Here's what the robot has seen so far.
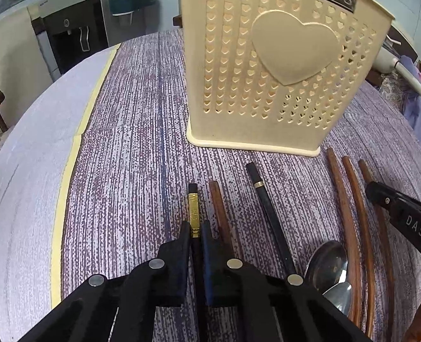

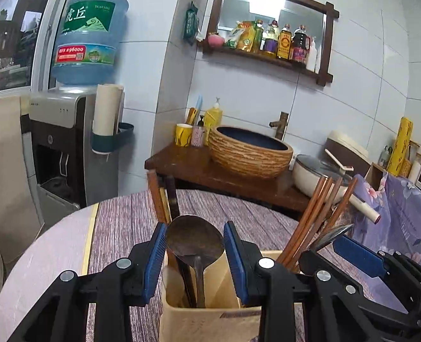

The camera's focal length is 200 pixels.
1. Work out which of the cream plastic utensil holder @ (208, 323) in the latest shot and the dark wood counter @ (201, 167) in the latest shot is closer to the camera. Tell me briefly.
That would be the cream plastic utensil holder.
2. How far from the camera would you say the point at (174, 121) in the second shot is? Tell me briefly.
Roughly 96.7 cm.
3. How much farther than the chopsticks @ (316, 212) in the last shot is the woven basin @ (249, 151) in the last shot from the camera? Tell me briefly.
The woven basin @ (249, 151) in the last shot is farther by 49.5 cm.
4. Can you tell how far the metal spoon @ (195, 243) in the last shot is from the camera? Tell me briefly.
Maybe 11.6 cm.
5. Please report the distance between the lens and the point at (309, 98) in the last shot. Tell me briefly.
It's about 95.7 cm away.
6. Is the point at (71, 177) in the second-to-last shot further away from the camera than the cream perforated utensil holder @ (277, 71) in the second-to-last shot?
Yes
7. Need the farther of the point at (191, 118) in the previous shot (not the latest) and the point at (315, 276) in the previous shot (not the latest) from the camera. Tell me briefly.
It would be the point at (191, 118) in the previous shot (not the latest).
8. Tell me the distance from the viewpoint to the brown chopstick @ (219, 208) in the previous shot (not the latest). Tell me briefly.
The camera is 13.4 cm from the brown chopstick @ (219, 208) in the previous shot (not the latest).
